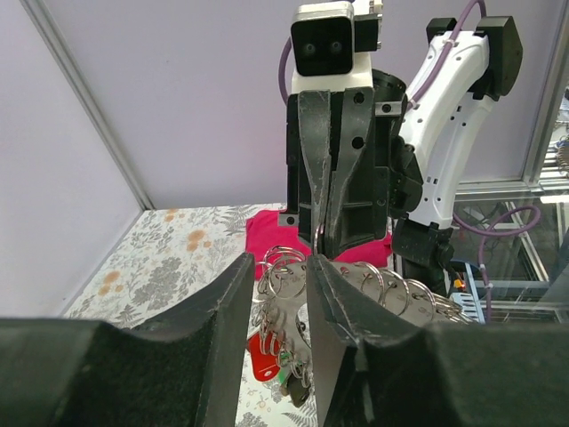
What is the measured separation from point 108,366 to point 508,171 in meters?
0.929

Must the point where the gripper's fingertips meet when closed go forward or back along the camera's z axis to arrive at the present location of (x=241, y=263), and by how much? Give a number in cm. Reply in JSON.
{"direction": "back", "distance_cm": 2.4}

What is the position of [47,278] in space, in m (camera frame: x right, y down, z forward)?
(-0.533, 0.135, 0.761)

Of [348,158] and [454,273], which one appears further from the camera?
[454,273]

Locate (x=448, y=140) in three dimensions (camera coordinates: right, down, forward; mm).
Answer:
(228, -109, 485)

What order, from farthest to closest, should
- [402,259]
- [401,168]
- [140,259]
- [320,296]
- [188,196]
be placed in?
[188,196] > [140,259] > [402,259] > [401,168] > [320,296]

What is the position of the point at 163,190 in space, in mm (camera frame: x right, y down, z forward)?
(-368, -82, 1029)

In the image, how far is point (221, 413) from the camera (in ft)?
0.247

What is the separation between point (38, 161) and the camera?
75.0 centimetres

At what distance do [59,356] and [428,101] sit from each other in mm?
427

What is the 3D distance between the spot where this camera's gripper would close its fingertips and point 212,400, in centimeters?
8.6

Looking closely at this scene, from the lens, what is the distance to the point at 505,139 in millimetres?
746

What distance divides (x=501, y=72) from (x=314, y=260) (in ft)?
1.435

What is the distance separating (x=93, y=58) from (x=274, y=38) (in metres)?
0.440

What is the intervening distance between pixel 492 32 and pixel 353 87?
289 millimetres

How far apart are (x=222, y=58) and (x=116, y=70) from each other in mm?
274

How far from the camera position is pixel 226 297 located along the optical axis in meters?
0.093

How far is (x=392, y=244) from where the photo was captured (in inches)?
22.05

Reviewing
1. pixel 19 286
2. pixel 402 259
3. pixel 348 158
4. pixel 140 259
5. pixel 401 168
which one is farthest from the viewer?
pixel 140 259

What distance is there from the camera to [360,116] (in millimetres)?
216

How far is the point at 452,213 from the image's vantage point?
51.5 centimetres

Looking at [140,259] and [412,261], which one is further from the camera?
[140,259]

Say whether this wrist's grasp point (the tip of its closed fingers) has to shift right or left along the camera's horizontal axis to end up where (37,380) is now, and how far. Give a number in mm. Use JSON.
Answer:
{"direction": "left", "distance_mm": 18}

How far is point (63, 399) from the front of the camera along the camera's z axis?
0.095 ft

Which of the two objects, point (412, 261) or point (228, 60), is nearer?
point (412, 261)

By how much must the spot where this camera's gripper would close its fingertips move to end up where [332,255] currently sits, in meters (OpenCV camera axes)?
(0.025, -0.001, 0.016)

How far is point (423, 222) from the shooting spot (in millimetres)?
523
